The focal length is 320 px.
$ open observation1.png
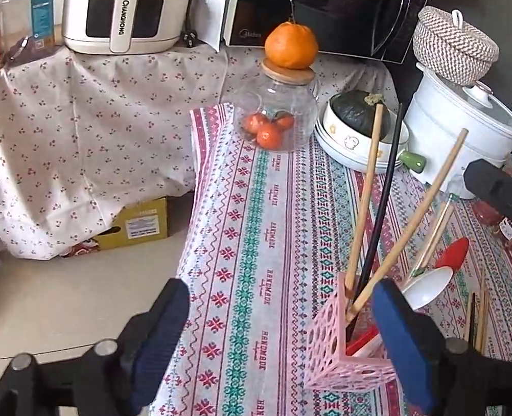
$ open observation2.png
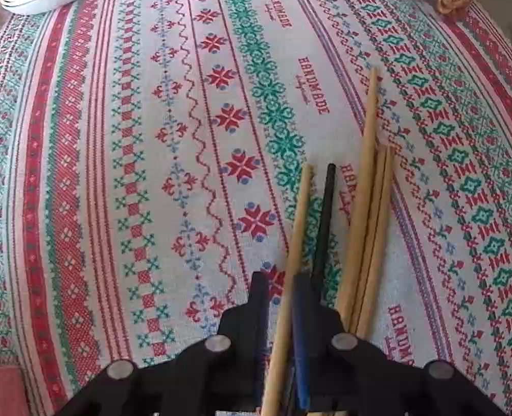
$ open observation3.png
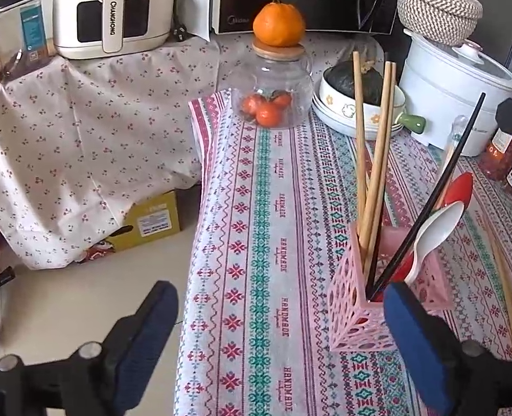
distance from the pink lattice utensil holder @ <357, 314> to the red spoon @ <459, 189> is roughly 12.4 cm
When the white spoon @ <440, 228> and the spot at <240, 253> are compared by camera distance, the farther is the spot at <240, 253>.
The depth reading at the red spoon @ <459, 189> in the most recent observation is 20.5 cm.
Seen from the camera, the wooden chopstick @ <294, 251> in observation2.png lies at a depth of 13.3 cm.
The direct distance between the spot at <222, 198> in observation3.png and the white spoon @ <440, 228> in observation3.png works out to 24.6 cm.
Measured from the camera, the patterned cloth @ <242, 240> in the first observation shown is 35.9 cm away.
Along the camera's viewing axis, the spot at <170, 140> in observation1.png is 61.0 cm out.
